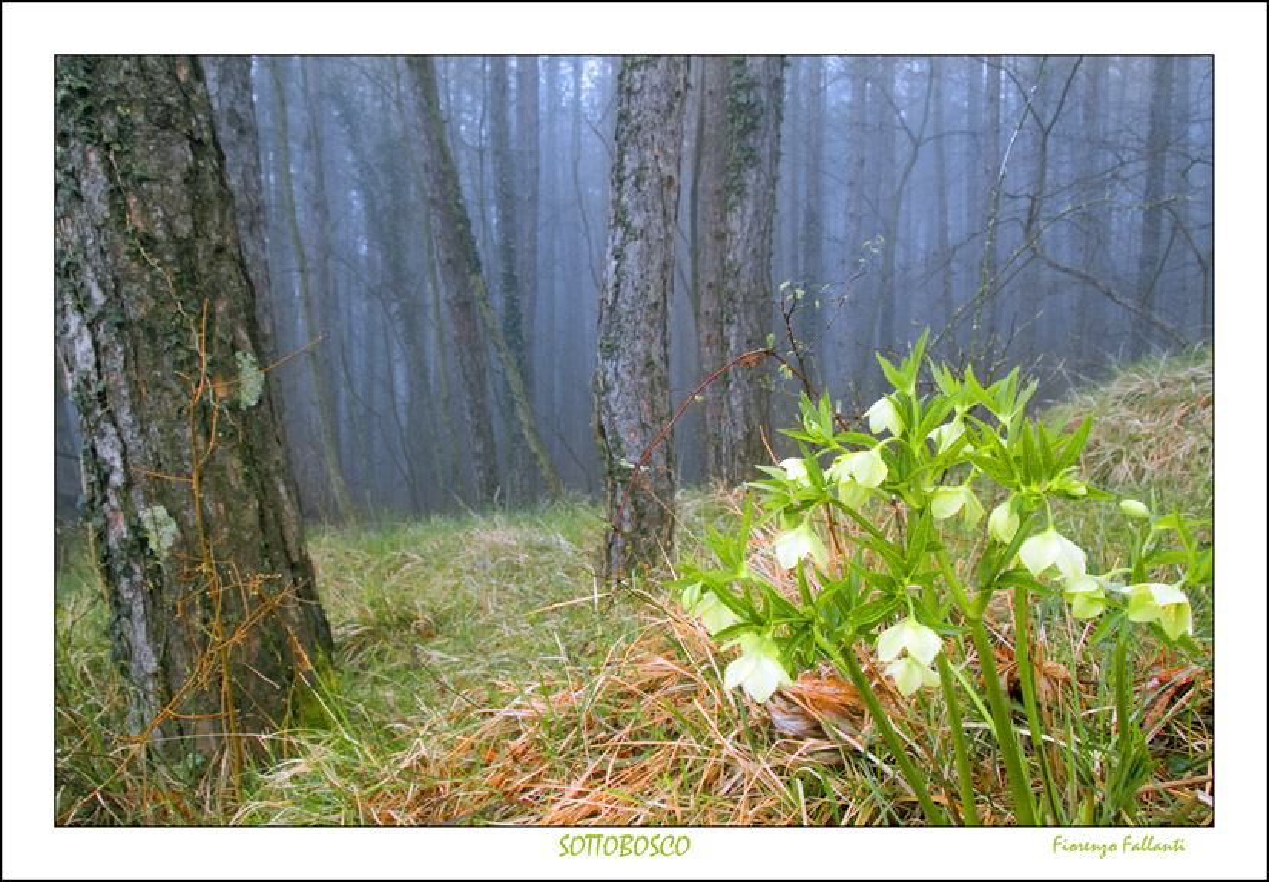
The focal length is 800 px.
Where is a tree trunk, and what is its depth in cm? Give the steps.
Pixel: (178, 413)
Edge pixels: (117, 57), (234, 763)
Size in pixels = sqrt((234 - 117)**2 + (763 - 57)**2) = 716 px
Real size ~ 135.0 cm
Depth = focal length * real size / size in pixels = 800 * 135.0 / 716 = 150.8 cm
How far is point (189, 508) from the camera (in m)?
1.52
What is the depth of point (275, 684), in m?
1.59
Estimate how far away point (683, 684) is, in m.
1.43
